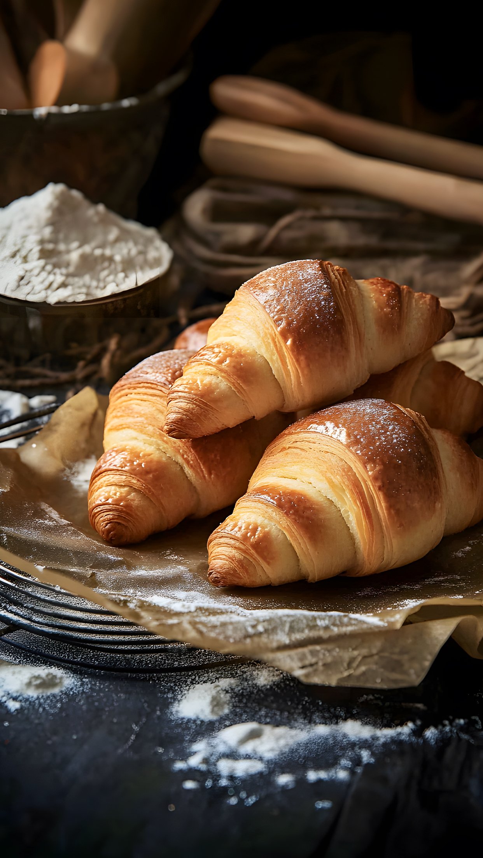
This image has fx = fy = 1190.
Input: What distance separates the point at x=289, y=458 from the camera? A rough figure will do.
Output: 0.52 meters
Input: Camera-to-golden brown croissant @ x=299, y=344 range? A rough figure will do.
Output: 0.53 meters
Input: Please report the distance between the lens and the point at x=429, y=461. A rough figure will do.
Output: 0.52 meters
